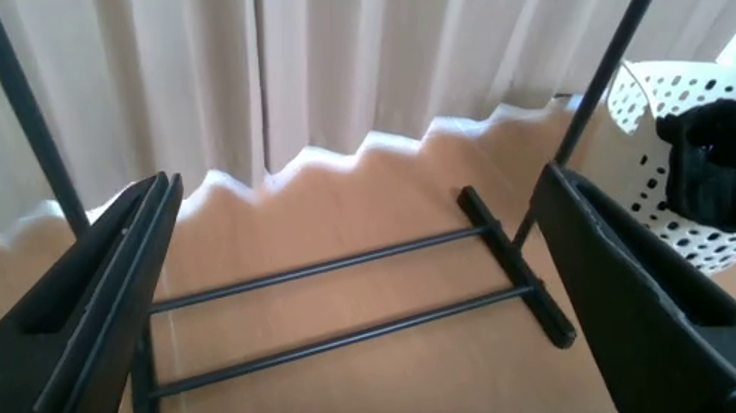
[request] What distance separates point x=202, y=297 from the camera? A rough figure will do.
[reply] ~92 centimeters.
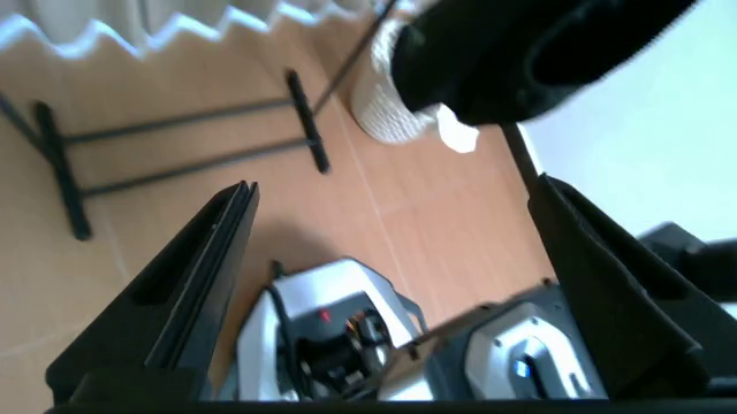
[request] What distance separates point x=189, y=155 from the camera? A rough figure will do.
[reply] ~120 centimeters.
